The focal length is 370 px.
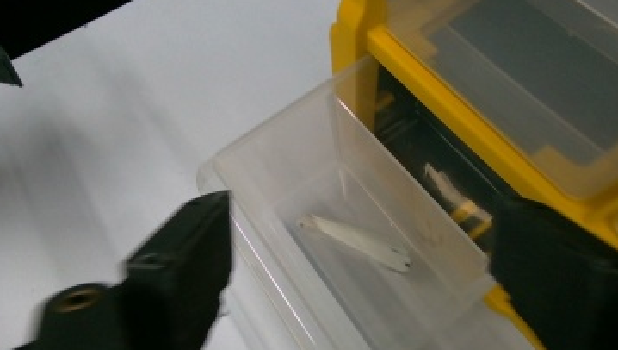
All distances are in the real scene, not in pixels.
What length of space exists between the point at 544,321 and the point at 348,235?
150mm

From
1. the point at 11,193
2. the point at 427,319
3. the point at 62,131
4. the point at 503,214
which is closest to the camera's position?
the point at 503,214

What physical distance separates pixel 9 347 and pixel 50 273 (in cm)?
5.0

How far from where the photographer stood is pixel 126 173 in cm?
30.0

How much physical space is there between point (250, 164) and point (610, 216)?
0.152m

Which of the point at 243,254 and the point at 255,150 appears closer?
the point at 255,150

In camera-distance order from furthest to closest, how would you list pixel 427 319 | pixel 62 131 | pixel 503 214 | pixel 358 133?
pixel 62 131 > pixel 427 319 > pixel 358 133 > pixel 503 214

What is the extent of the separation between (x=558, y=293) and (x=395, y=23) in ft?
0.461

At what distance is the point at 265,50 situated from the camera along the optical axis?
1.118 ft

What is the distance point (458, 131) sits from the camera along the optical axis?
158 mm

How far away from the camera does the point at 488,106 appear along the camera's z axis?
0.491ft

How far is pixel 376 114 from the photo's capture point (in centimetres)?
24.5

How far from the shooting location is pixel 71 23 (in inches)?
15.97

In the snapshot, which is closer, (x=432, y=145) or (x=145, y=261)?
(x=145, y=261)

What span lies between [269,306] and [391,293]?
80 millimetres

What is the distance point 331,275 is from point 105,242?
0.547 feet

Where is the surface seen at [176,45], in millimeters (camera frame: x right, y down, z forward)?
(-123, -120, 357)

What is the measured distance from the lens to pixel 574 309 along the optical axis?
0.067 metres

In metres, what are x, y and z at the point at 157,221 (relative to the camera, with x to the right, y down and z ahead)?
(-0.111, 0.035, 0.278)

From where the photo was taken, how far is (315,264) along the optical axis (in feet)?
0.821

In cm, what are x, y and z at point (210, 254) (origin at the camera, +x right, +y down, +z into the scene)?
(-2.1, 1.7, 8.1)

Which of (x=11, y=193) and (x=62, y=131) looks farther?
(x=62, y=131)

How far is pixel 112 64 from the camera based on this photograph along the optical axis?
35.5cm
